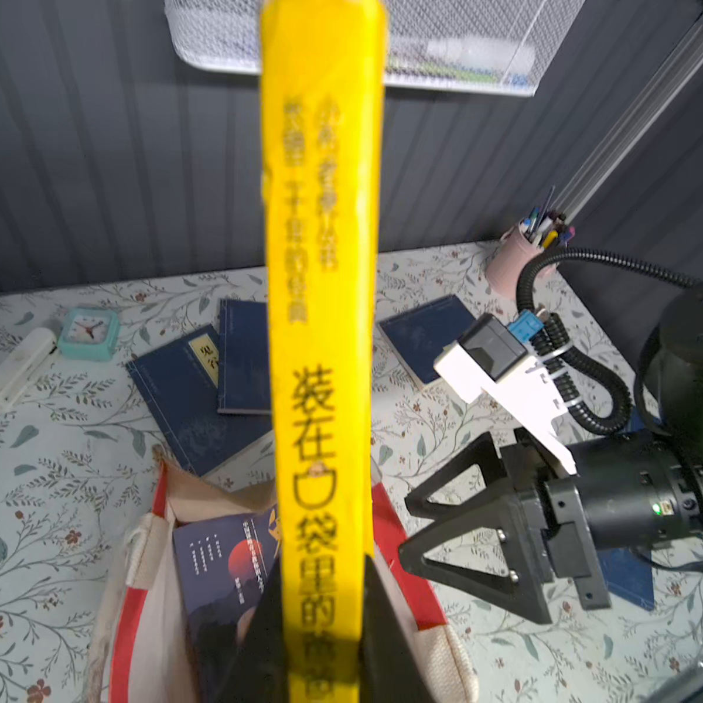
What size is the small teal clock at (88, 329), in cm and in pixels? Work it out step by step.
Actual size ≈ 7.0 cm
Edges: (86, 359), (91, 308)
Apparent size = √((91 - 86)² + (359 - 308)²) = 51 px
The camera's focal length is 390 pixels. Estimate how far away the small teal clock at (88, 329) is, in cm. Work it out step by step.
Distance from the camera = focal length · actual size / apparent size = 390 · 7.0 / 51 = 53.5 cm
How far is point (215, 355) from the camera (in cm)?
57.6
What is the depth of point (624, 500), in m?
0.204
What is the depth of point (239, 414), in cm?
53.9
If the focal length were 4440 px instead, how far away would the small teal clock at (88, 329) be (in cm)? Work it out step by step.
Distance from the camera = focal length · actual size / apparent size = 4440 · 7.0 / 51 = 609.4 cm
